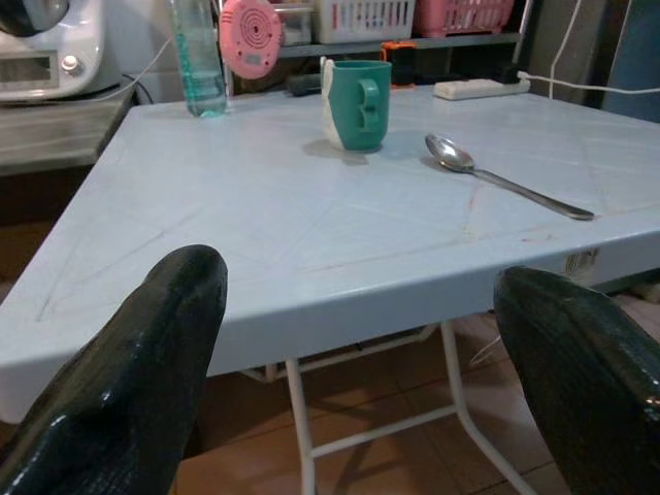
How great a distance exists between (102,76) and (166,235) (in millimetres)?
720

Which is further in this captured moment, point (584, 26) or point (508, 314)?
point (584, 26)

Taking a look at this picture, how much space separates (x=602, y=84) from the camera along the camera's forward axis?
0.91 meters

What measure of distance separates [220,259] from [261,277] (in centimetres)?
17.5

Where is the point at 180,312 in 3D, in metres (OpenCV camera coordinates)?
(-0.027, 0.012, 0.073)

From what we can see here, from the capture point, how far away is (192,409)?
0.08m

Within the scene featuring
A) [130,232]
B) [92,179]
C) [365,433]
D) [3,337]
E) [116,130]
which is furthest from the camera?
[365,433]

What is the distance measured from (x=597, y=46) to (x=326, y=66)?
0.77 metres

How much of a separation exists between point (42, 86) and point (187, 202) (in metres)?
0.66

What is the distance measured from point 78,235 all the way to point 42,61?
70.5 cm

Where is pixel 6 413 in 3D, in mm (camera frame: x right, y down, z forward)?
(-173, 89, 221)

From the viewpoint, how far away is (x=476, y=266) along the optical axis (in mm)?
281

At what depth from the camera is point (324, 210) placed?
1.188 feet

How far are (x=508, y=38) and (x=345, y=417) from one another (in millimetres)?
989

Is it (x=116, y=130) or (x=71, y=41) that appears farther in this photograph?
(x=71, y=41)

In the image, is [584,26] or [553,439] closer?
[553,439]

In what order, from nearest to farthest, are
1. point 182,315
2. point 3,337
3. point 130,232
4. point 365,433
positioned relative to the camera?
point 182,315
point 3,337
point 130,232
point 365,433

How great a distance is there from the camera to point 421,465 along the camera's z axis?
0.88 m

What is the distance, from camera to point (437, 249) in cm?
30.1

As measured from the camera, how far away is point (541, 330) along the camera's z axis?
0.08 metres

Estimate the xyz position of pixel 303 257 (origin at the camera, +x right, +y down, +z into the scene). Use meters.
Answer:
(-0.021, 0.008, 0.296)

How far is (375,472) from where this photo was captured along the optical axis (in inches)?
34.41

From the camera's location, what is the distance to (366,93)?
1.411 feet
